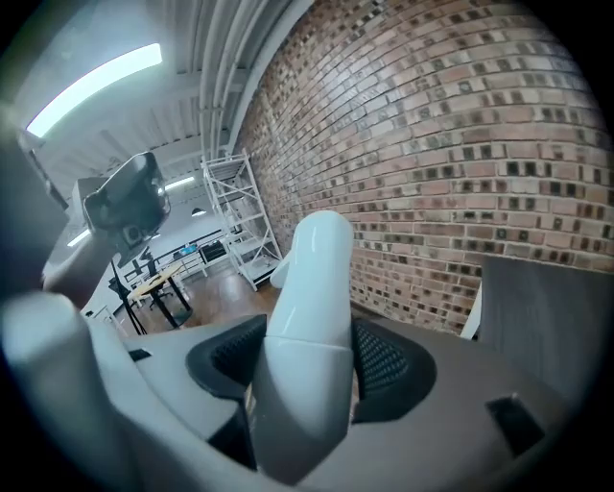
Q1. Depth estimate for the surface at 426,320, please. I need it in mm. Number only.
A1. 676

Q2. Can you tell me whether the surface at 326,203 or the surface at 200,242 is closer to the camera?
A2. surface at 326,203

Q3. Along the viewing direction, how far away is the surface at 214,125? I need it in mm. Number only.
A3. 1615

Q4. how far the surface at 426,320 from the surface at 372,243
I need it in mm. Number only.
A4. 600

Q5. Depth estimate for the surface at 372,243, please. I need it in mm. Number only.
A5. 837

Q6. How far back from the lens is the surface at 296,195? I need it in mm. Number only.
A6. 1284

